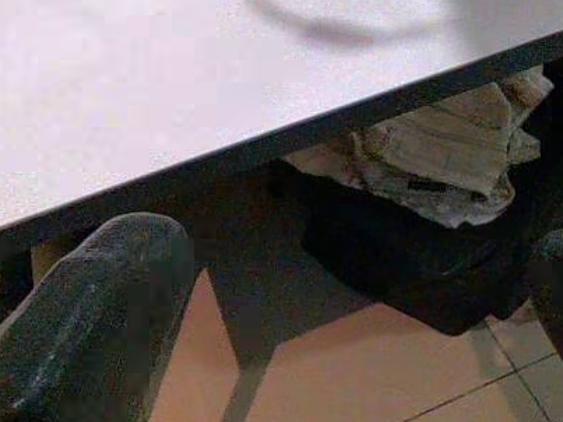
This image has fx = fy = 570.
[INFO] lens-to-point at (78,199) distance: 21.1 cm
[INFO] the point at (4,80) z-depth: 26.3 cm
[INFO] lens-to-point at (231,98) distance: 23.5 cm
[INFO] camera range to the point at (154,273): 8.4 cm
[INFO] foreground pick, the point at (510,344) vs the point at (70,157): the point at (70,157)
